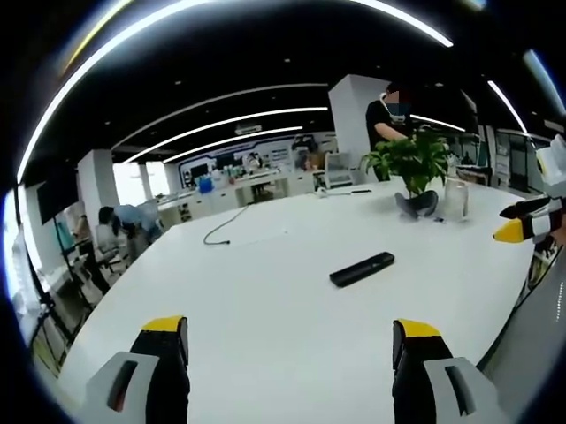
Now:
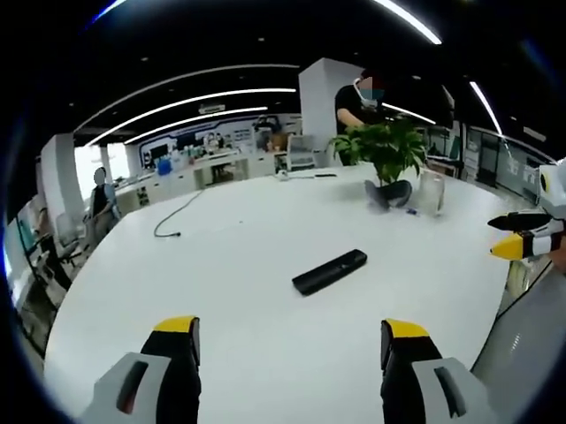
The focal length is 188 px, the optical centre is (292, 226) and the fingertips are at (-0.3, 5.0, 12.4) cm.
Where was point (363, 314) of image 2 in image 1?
[387, 310]
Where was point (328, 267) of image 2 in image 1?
[361, 265]
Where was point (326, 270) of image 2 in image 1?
[359, 268]
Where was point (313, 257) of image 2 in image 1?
[348, 259]
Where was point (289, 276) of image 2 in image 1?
[327, 273]
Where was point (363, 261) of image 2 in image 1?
[392, 261]
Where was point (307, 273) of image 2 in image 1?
[342, 270]
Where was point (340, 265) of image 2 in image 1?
[371, 264]
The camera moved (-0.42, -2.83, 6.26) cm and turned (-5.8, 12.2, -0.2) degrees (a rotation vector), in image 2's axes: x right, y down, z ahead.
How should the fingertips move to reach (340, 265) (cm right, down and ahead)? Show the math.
Same point in image 1: (371, 264)
Lens distortion: too large to triangulate
Depth ≈ 32.0 cm
Right of the camera ≈ 8.6 cm
Down from the camera ≈ 6.8 cm
Offset = (right, down, depth) - fingertips = (8.6, 6.8, 32.0) - (-0.3, 5.0, 12.4) = (8.9, 1.8, 19.6) cm
Would closing now pinch that exact spot? no
